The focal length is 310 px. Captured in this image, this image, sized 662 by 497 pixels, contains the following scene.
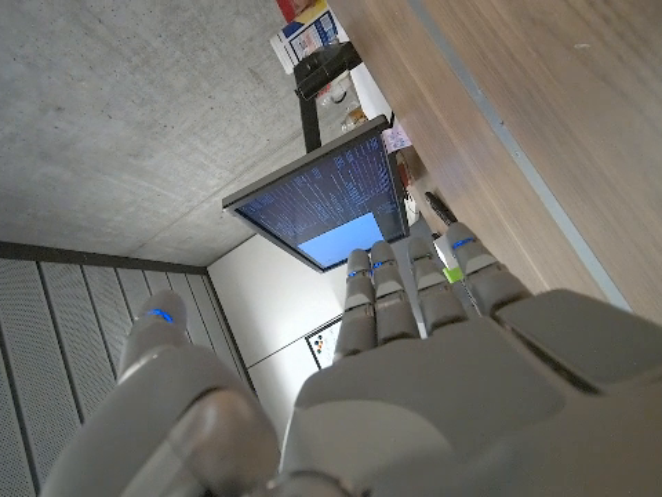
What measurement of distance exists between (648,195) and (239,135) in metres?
1.544

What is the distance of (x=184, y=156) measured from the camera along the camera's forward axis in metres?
1.437

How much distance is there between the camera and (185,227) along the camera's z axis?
1.955 m

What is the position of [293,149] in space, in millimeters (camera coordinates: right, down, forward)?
(-226, -529, 1824)

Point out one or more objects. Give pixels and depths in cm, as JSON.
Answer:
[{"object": "lit monitor", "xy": [324, 207], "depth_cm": 77.1}]

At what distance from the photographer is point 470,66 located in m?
0.255

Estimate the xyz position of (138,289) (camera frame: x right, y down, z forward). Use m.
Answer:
(-1.196, 0.236, 1.865)

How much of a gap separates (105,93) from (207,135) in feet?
1.381

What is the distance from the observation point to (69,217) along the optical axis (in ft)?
4.616

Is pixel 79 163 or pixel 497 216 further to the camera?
pixel 79 163

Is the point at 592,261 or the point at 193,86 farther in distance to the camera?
the point at 193,86

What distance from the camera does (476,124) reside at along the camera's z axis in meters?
0.291

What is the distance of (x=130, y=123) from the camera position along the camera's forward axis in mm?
1154

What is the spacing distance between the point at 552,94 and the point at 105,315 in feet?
6.464

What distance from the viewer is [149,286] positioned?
76.68 inches

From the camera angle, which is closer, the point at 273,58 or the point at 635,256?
the point at 635,256

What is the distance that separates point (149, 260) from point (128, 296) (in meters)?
0.344

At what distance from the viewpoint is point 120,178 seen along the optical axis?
135.6 centimetres
